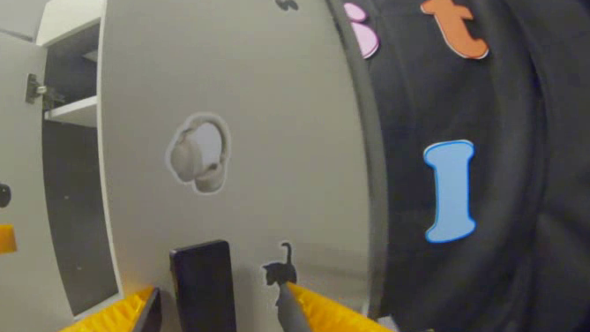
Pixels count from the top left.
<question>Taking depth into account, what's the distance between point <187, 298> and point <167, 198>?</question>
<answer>2.5in</answer>
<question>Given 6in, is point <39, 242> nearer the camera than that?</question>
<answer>nope</answer>
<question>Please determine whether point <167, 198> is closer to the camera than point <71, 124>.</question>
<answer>yep</answer>
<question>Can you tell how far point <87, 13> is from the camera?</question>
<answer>13.1in</answer>
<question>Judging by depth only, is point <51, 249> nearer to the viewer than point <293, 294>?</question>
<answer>nope</answer>
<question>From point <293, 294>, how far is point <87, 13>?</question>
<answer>21.9in</answer>
